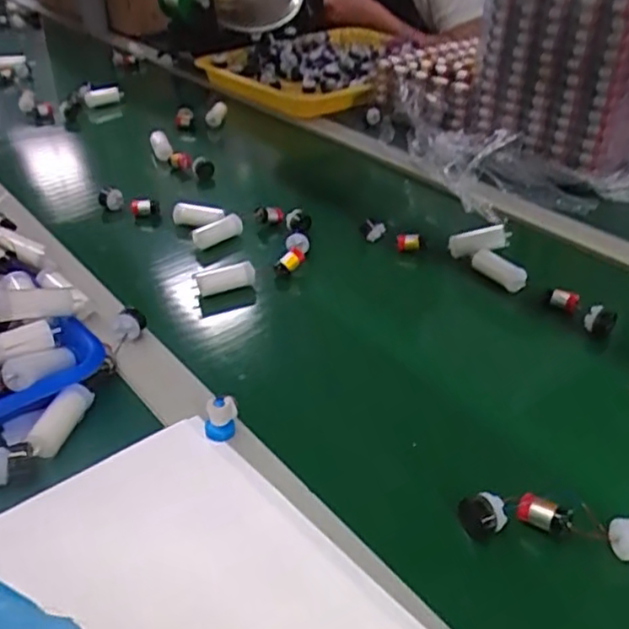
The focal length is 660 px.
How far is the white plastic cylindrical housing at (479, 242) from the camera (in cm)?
63.1
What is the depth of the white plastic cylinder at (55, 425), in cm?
41.2
